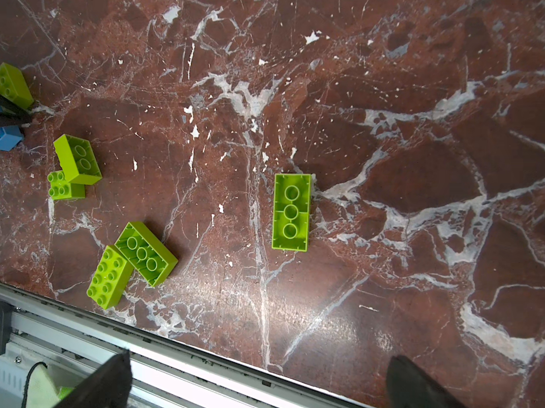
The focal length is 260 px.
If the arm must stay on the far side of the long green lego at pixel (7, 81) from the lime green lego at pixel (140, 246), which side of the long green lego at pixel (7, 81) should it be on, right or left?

left

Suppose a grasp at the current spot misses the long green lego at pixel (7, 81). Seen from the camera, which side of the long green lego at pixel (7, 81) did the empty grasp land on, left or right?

right

